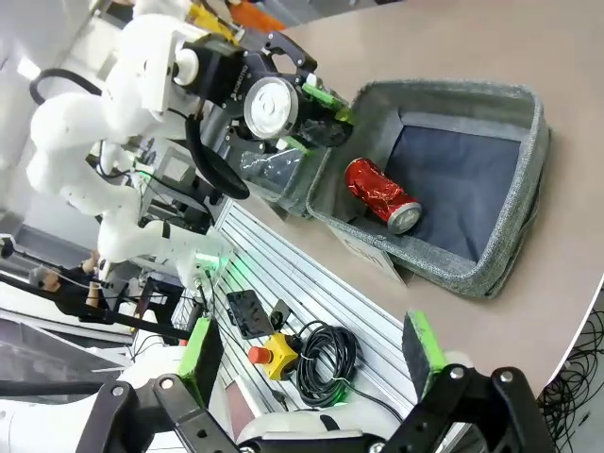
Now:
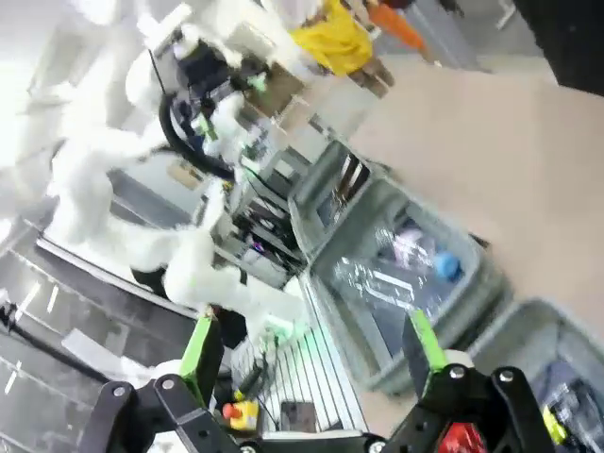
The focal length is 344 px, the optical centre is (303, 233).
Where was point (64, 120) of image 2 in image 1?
out of view
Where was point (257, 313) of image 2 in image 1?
[185, 253]
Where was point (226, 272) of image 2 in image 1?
[152, 226]
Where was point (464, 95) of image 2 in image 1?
[312, 36]
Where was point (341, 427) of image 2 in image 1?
[284, 305]
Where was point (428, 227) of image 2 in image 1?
hidden
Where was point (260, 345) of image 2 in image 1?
[195, 283]
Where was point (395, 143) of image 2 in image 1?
hidden
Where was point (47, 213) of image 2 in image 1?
out of view
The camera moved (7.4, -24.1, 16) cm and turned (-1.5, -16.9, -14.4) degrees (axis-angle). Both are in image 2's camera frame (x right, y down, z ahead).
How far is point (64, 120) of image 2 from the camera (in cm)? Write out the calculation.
Match in image 1: out of view, so can't triangulate
Estimated depth ≈ 266.8 cm
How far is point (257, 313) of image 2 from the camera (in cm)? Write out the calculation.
Match in image 1: (185, 253)
Lens distortion: small
Without the rotation = (185, 253) rotated by (1.5, 16.9, 14.4) degrees = (290, 227)
Parallax in y = 227 - 313 = -86 px
Pixels from centre = 227 - 233 = -6 px
Depth = (focal length × move down - pixels from centre × move ahead) / parallax = (344 × (-24.1) - (-6) × 16) / (-86) = (-8290.4 - (-96)) / (-86) = -8194.4 / (-86) = 95.3 cm
